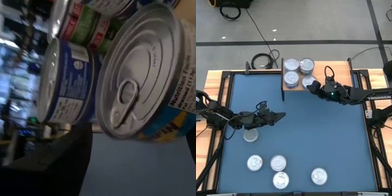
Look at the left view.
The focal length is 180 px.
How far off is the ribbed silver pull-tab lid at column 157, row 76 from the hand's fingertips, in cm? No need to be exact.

About 4 cm.

